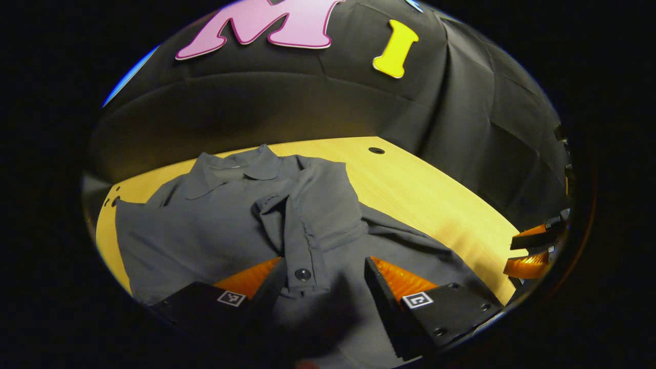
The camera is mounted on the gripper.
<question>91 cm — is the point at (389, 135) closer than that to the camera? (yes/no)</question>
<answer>Yes</answer>
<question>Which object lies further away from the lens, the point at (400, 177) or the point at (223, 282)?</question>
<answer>The point at (400, 177)</answer>
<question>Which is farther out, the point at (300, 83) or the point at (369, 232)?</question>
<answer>The point at (300, 83)</answer>
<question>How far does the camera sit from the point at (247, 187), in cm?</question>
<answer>27 cm</answer>
